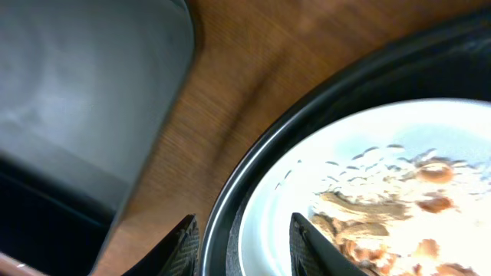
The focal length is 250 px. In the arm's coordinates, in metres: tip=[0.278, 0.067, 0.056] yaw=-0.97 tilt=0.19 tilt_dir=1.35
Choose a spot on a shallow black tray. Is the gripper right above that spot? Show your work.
Shallow black tray: at (433, 65)
Going straight down, the gripper lands at: (255, 173)
Error right in the picture: about 0.083 m
Error up in the picture: about 0.059 m
Picture right, in the arm's axes = (cos(yaw), sin(yaw)) = (cos(-0.97), sin(-0.97)) = (0.565, -0.825)
Picture up, in the arm's axes = (-sin(yaw), cos(yaw)) = (0.825, 0.565)
Move = error right * picture right + error up * picture up = 0.083 * (0.565, -0.825) + 0.059 * (0.825, 0.565) = (0.096, -0.035) m
Target = tip + move = (0.278, 0.067) + (0.096, -0.035) = (0.374, 0.032) m
Distance to move = sqrt(0.096^2 + (-0.035)^2) = 0.102 m
Lined up (within 0.02 m)? 0.102 >= 0.02, so no
